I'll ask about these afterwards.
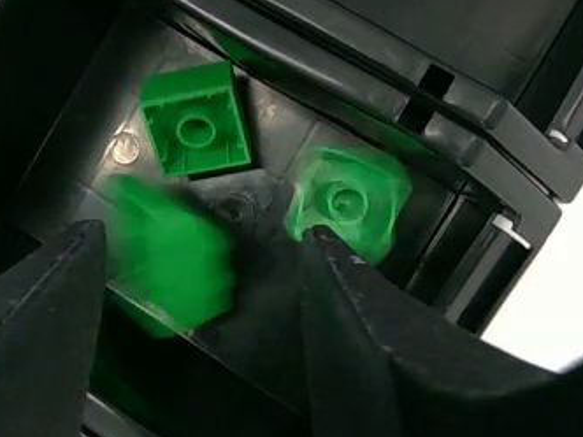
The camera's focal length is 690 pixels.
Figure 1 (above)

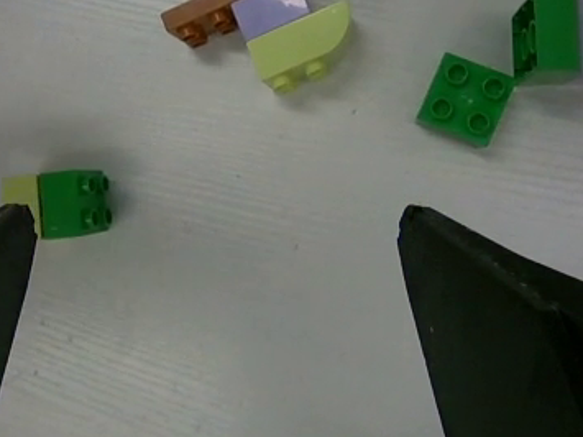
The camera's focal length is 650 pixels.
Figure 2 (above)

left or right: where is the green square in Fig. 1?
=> Left.
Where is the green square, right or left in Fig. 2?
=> Right.
